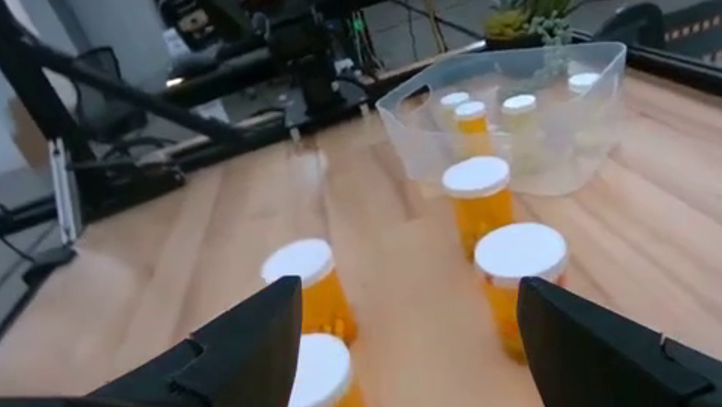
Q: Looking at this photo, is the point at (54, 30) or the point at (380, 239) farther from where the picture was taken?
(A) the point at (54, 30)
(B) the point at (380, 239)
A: (A) the point at (54, 30)
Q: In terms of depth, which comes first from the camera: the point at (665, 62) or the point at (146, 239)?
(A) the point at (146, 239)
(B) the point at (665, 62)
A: (B) the point at (665, 62)
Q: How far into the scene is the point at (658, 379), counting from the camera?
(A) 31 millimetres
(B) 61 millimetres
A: (B) 61 millimetres
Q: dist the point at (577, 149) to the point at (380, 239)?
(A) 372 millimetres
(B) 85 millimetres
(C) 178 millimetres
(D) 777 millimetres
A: (C) 178 millimetres
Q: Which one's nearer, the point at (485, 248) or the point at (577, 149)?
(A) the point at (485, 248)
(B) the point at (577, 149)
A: (A) the point at (485, 248)
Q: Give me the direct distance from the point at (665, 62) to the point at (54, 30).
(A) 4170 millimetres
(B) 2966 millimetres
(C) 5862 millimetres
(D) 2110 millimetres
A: (A) 4170 millimetres
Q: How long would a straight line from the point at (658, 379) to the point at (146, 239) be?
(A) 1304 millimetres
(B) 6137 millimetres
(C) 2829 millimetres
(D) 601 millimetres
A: (D) 601 millimetres
